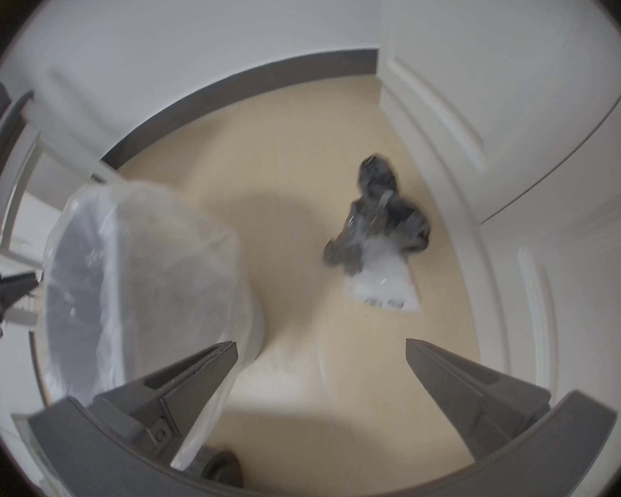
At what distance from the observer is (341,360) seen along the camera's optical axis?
247 millimetres

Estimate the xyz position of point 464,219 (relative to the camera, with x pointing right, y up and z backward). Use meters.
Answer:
(0.225, 0.043, -0.217)

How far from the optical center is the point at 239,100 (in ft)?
1.595

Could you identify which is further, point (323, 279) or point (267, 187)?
point (267, 187)

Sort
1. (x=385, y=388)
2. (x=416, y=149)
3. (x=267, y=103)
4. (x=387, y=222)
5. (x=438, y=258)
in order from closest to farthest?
(x=387, y=222) < (x=385, y=388) < (x=438, y=258) < (x=416, y=149) < (x=267, y=103)

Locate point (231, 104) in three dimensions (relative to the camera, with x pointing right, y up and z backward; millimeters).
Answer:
(-267, 478, -492)

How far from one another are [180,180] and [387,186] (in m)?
0.507

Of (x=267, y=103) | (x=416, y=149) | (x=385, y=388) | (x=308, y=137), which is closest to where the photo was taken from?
(x=385, y=388)

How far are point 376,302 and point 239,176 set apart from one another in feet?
1.206

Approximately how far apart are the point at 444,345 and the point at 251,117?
68.6cm

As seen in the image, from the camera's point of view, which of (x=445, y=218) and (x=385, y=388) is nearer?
(x=385, y=388)

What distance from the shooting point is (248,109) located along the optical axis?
1.520ft

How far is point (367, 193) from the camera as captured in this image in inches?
6.00

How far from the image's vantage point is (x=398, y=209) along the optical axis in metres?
0.129

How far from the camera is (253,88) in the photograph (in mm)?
459

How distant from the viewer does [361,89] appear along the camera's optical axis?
42.8cm

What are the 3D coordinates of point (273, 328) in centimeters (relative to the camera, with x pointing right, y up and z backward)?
(-6.0, -12.7, -27.6)

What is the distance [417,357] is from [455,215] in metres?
0.262

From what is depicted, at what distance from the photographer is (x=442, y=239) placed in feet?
0.899

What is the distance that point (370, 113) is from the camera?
38.9 centimetres

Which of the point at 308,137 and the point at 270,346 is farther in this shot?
the point at 308,137

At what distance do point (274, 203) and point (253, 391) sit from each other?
0.335 meters

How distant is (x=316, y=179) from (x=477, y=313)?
36.8 centimetres
